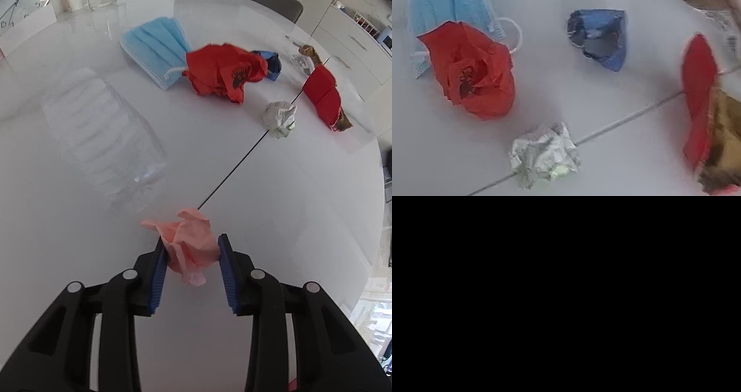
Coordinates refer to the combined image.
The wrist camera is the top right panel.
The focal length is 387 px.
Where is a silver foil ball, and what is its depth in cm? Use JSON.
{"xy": [546, 159], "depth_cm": 22.4}
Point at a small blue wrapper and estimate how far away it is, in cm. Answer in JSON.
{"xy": [600, 38], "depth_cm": 26.3}
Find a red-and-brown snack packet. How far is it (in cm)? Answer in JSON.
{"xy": [718, 122], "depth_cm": 21.9}
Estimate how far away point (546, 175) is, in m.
0.23
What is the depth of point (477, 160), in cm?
24.4
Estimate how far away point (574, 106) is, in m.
0.26
